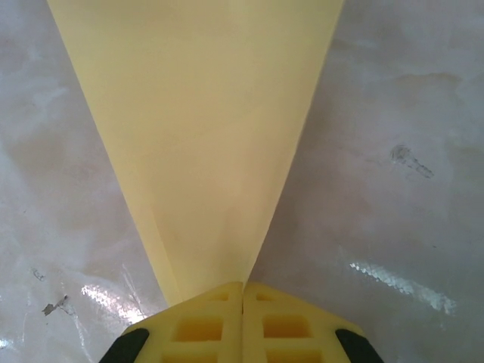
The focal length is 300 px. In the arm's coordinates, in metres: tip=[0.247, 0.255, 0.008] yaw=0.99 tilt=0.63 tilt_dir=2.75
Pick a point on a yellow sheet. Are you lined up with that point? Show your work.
Yellow sheet: pixel (197, 86)
Where the gripper would land if lowered vertically: (245, 295)
Error right in the picture ≈ -0.016 m
Error up in the picture ≈ 0.072 m
Picture right, in the arm's axes = (cos(yaw), sin(yaw)) = (cos(0.99), sin(0.99)) = (0.549, 0.836)
Picture up, in the arm's axes = (-sin(yaw), cos(yaw)) = (-0.836, 0.549)
Move = error right × picture right + error up × picture up = -0.016 × (0.549, 0.836) + 0.072 × (-0.836, 0.549) = (-0.069, 0.026) m
Target = tip + move = (0.247, 0.255) + (-0.069, 0.026) = (0.178, 0.281) m
Length of the move = √((-0.069)² + 0.026²) = 0.074 m
Lined up (within 0.02 m)? 0.074 ≥ 0.02, so no
